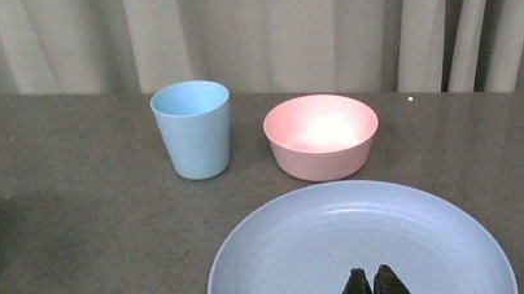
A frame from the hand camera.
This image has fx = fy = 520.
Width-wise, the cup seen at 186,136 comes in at 2.6 inches.
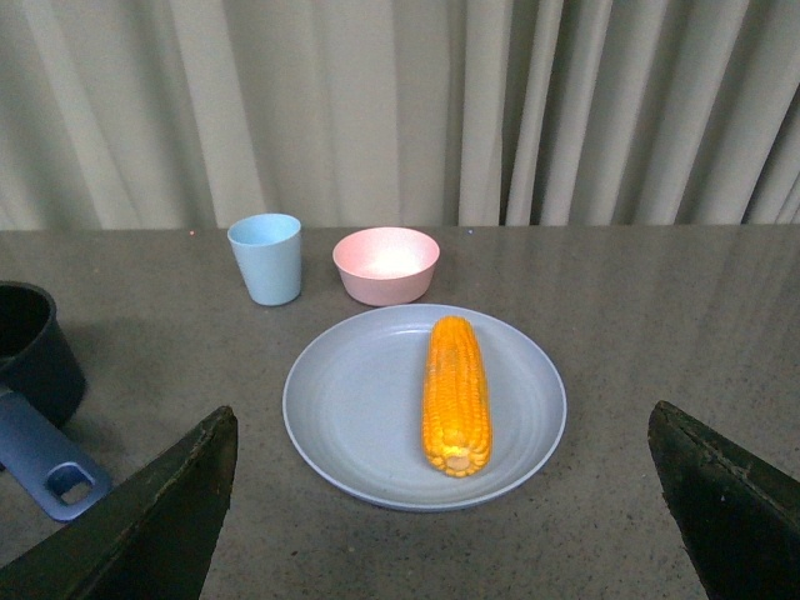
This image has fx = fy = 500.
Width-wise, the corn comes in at 1.9 inches.
